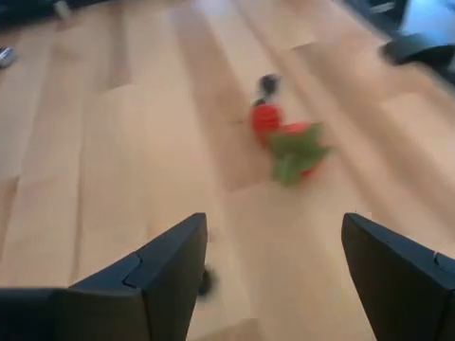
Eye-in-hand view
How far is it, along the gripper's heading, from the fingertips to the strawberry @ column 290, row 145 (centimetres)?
The strawberry @ column 290, row 145: 7.6 centimetres.
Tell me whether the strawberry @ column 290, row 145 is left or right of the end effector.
The answer is right.
